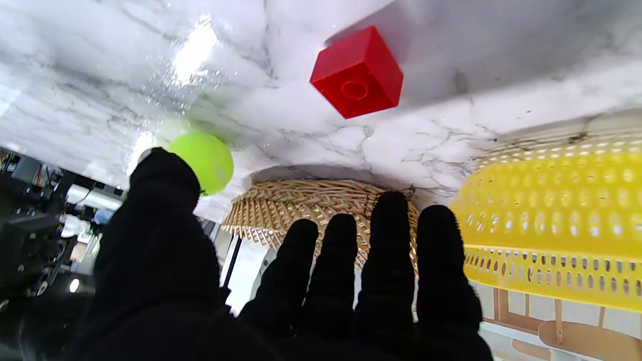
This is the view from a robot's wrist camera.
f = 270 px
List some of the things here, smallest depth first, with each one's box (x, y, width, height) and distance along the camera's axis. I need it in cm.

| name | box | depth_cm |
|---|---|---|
| red toy block | [310, 27, 93, 92] | 12.5 |
| yellow plastic basket | [451, 133, 191, 179] | 13.3 |
| green ball | [167, 132, 67, 64] | 25.3 |
| brown wicker basket | [221, 180, 198, 93] | 30.0 |

